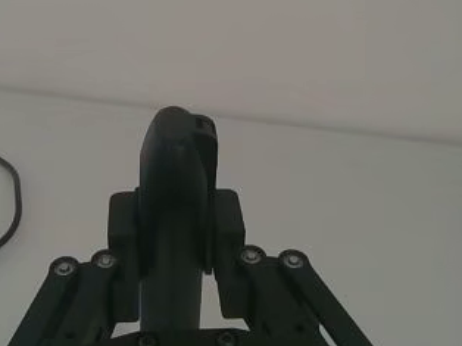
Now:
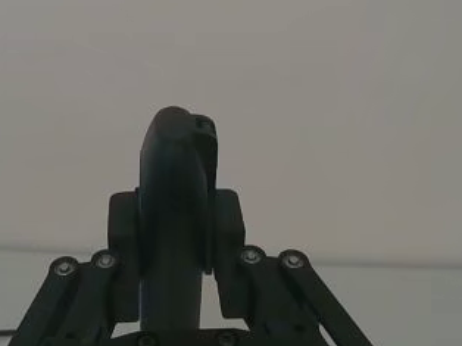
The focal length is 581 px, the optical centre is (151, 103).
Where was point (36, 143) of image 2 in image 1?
out of view
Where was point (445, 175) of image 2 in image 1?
[351, 45]
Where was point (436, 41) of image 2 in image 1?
out of view
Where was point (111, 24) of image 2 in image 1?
out of view
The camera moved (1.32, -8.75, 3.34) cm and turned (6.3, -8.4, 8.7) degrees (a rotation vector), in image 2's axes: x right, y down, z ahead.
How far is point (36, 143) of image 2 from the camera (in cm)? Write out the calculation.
Match in image 1: out of view, so can't triangulate
Depth ≈ 56.1 cm
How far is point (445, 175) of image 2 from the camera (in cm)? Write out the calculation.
Match in image 1: (351, 45)
Lens distortion: small
With the camera's turn undone = (351, 45) rotated by (-6.3, 8.4, -8.7) degrees = (443, 69)
Disparity in y = 69 - 175 = -106 px
Pixels from centre = 69 - 103 = -34 px
Depth = (focal length × move down - pixels from centre × move ahead) / disparity = (581 × (-8.75) - (-34) × 3.34) / (-106) = (-5083.75 - (-113.56)) / (-106) = -4970.19 / (-106) = 46.9 cm
